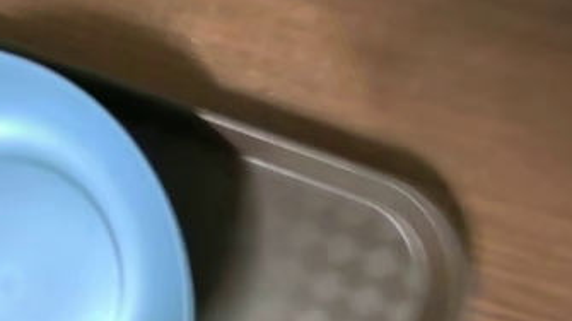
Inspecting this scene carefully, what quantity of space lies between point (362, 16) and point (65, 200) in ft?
0.504

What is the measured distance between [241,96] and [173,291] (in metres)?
0.090

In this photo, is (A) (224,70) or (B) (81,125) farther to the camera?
(A) (224,70)

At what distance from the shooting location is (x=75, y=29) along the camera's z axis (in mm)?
249

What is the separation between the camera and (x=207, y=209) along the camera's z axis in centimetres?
24.1

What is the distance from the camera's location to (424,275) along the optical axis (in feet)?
0.775

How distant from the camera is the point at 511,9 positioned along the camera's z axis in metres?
0.242

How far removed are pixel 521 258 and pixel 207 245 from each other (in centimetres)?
13.0

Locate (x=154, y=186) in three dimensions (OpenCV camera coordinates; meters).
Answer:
(-0.048, 0.010, 0.196)

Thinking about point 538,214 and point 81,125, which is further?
point 538,214

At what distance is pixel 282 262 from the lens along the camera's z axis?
0.786 ft

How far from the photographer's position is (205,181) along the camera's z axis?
24.2 cm

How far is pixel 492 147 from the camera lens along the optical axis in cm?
24.0

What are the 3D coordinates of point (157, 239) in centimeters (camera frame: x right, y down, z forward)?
(-4.9, 3.0, 20.8)

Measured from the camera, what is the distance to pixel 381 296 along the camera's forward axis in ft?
0.778

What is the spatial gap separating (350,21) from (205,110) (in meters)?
0.073

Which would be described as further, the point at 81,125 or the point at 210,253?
the point at 210,253

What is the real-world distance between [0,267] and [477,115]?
221 millimetres

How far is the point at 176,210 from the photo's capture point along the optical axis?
0.794ft

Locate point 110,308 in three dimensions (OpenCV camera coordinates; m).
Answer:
(-0.079, 0.066, 0.239)

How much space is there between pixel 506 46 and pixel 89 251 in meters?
0.198
